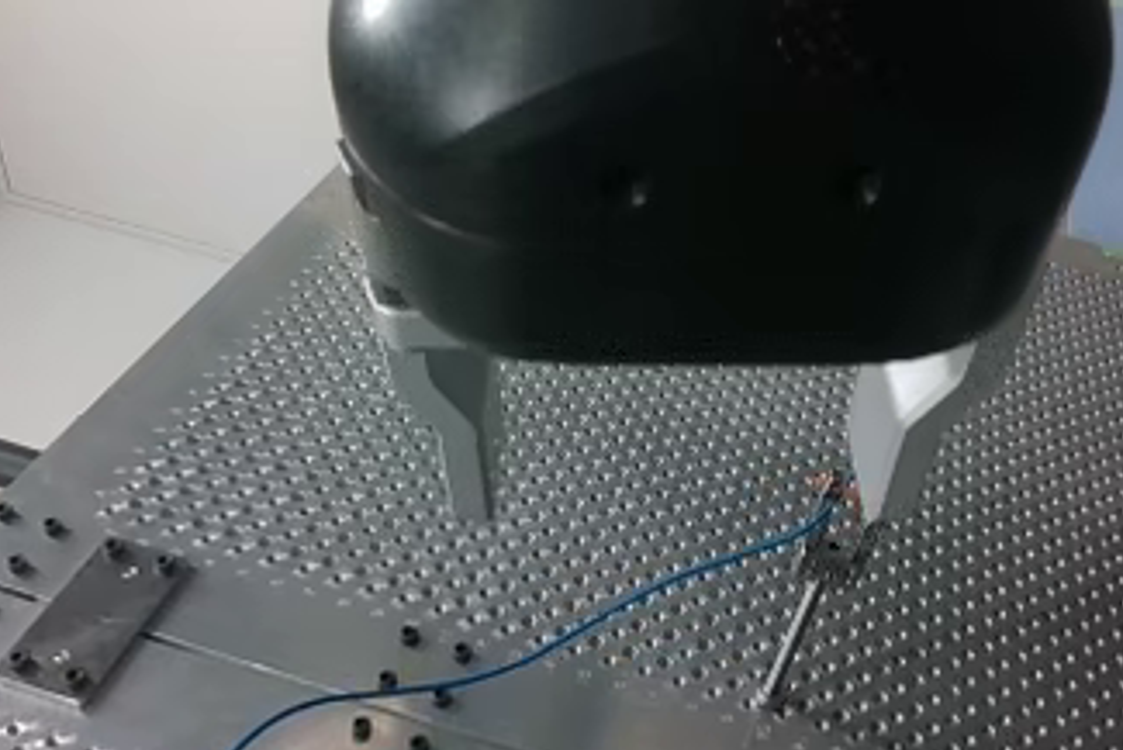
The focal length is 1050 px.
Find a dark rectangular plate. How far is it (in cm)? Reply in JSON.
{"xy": [91, 613], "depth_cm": 55.2}
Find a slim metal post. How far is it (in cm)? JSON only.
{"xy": [799, 623], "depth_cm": 52.3}
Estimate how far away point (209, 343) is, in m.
0.73
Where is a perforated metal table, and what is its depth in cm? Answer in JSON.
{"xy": [1072, 572], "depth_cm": 68.6}
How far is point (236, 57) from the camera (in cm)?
168.1
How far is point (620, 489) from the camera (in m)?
0.68
